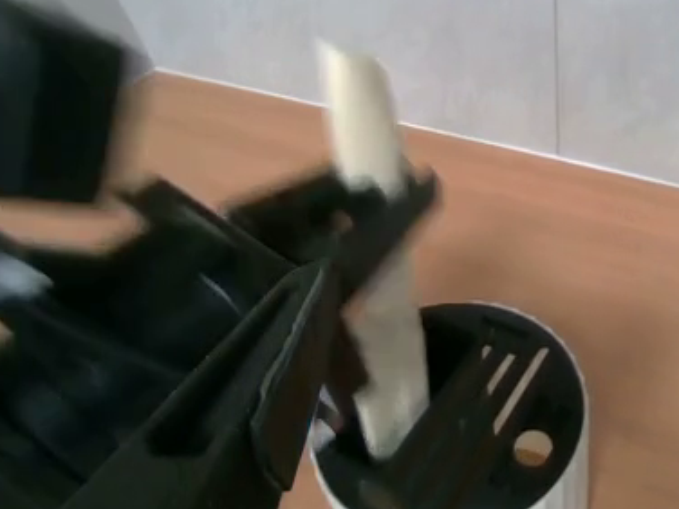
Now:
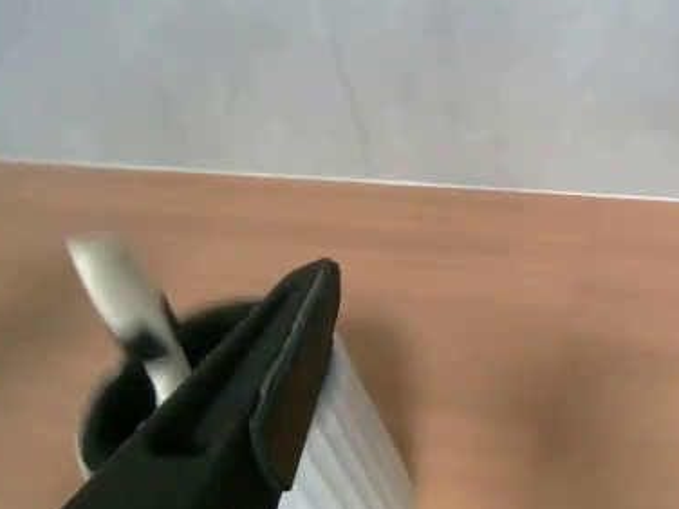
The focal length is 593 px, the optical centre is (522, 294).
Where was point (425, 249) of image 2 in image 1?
[607, 247]
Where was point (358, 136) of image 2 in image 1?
[552, 108]
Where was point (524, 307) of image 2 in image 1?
out of view
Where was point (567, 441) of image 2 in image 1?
out of view
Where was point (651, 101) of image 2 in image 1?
out of view
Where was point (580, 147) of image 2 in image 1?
out of view
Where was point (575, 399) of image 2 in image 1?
out of view
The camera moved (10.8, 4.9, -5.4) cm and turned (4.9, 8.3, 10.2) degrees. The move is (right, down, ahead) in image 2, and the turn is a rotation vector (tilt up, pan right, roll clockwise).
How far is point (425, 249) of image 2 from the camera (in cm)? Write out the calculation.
Same point in image 1: (607, 247)
Lens distortion: small
Without the rotation = (607, 247) rotated by (-4.9, -8.3, -10.2) degrees = (516, 291)
Shift in x = 516 - 425 = 91 px
Pixels from centre = 516 - 522 = -6 px
Depth = (focal length * move right - pixels from centre * move ahead) / shift = (593 * 10.8 - (-6) * (-5.4)) / 91 = (6404.4 - 32.4) / 91 = 6372 / 91 = 70.0 cm
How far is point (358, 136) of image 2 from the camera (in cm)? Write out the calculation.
Same point in image 1: (552, 108)
Lens distortion: small
Without the rotation = (552, 108) rotated by (-4.9, -8.3, -10.2) degrees = (438, 166)
Shift in x = 438 - 358 = 80 px
Pixels from centre = 438 - 522 = -84 px
Depth = (focal length * move right - pixels from centre * move ahead) / shift = (593 * 10.8 - (-84) * (-5.4)) / 80 = (6404.4 - 453.6) / 80 = 5950.8 / 80 = 74.4 cm
